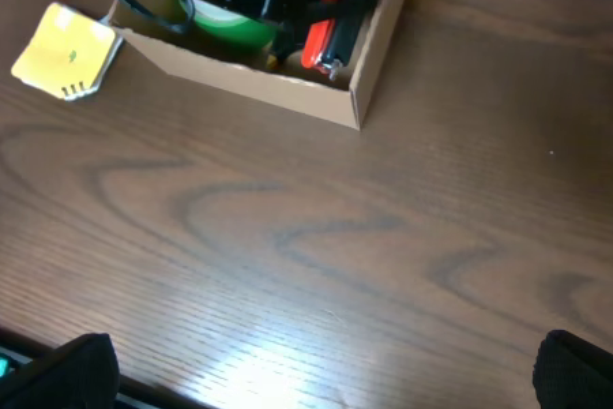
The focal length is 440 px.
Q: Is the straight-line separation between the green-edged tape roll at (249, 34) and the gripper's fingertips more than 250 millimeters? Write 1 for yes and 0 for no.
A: 1
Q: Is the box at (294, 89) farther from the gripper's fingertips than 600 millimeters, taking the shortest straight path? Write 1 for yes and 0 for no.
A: 0
